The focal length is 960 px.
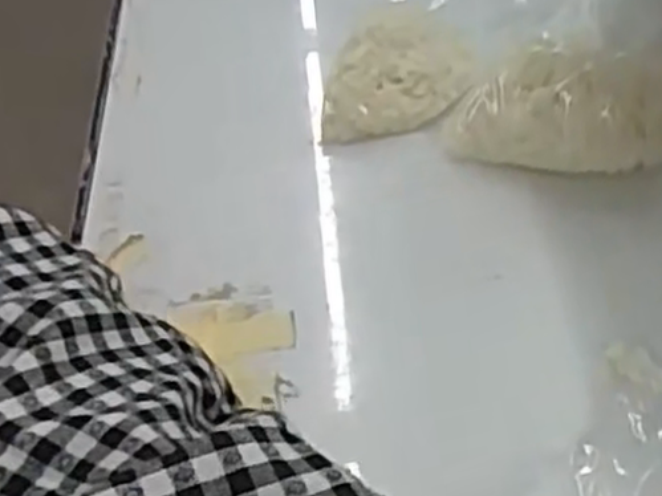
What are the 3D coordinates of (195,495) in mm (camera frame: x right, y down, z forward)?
(-26, 49, 193)

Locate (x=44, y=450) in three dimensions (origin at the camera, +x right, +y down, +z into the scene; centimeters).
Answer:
(-6.2, 4.5, 22.1)

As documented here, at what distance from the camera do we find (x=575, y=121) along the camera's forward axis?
35.6 cm

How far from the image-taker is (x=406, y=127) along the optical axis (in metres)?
0.403

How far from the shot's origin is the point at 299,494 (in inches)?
7.84

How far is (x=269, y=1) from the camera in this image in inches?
19.77

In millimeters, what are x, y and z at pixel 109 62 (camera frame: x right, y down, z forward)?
(-98, -83, 467)

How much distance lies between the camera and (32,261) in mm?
287

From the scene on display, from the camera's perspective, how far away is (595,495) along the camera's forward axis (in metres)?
0.255

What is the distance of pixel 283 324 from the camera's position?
1.093 feet

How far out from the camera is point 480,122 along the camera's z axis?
37.3 centimetres

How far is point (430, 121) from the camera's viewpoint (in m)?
0.402
